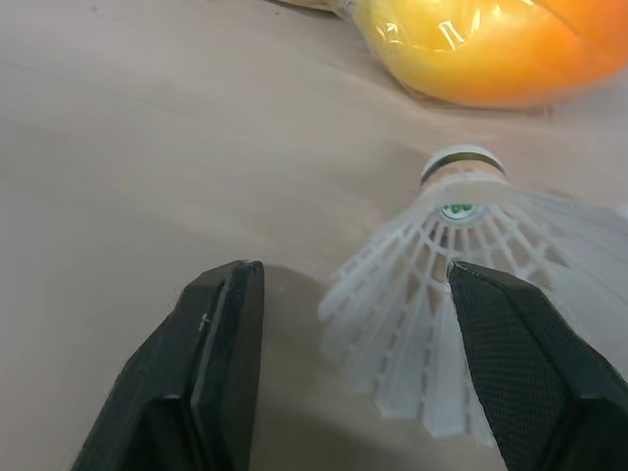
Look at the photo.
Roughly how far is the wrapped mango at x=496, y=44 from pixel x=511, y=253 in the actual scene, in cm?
approximately 7.4 centimeters
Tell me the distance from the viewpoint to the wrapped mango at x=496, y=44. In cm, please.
approximately 13.8 centimeters
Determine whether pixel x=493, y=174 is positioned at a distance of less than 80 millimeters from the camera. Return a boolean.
false
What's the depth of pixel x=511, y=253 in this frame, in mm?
approximately 119 millimeters
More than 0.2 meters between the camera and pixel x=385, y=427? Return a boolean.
false
